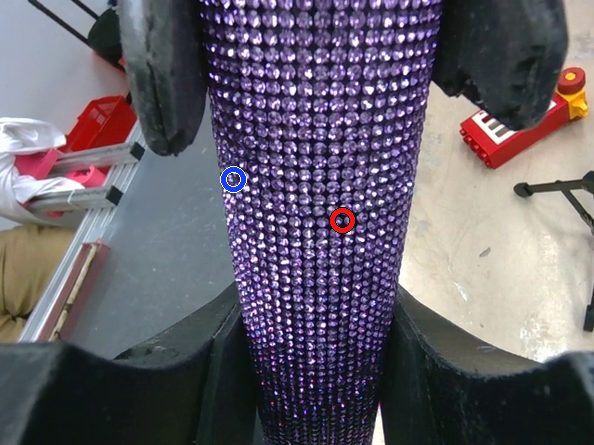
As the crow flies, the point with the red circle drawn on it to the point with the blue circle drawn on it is 2 centimetres.
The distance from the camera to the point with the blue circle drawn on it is 7 centimetres.
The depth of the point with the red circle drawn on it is 7 centimetres.
